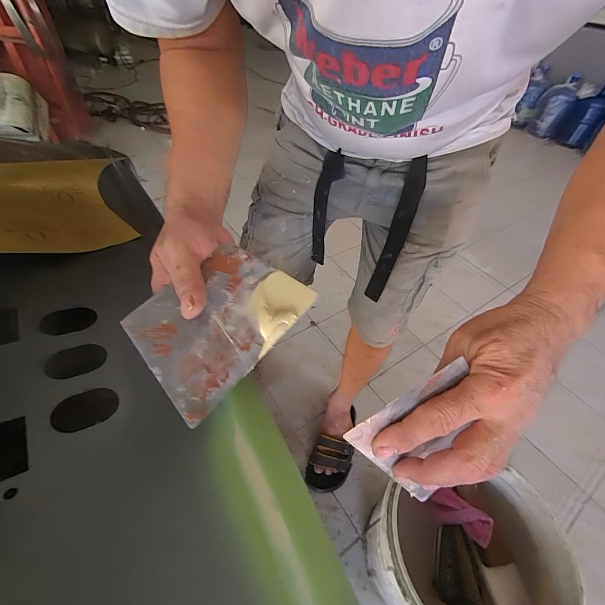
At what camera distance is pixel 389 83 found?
0.23 m

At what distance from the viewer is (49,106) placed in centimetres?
159.8

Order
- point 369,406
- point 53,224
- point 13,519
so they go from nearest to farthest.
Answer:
point 13,519 < point 53,224 < point 369,406

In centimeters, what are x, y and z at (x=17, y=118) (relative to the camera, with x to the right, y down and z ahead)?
(-126.7, -82.0, 135.1)

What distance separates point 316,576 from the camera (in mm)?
240

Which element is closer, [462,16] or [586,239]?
[462,16]

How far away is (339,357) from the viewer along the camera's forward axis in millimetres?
1085

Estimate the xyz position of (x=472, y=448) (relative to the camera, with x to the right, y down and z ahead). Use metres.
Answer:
(0.117, 0.100, 0.208)

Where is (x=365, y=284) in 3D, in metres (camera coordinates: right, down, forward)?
(0.120, -0.034, 0.576)

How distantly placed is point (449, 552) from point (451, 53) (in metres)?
0.72

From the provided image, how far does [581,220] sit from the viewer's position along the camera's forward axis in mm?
243

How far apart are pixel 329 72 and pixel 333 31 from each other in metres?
0.03

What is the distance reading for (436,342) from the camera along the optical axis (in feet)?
3.90

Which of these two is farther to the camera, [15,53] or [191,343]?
[15,53]

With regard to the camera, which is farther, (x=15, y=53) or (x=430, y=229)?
(x=15, y=53)

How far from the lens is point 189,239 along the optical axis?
0.825 feet

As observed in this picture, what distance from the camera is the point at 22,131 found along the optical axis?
1.40 metres

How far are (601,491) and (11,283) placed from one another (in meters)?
1.44

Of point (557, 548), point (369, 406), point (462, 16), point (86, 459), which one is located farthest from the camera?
point (369, 406)

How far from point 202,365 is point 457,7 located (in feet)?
0.92

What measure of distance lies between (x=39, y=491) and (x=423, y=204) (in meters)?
0.54

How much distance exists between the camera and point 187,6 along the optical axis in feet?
0.89

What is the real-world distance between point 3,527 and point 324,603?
245 millimetres
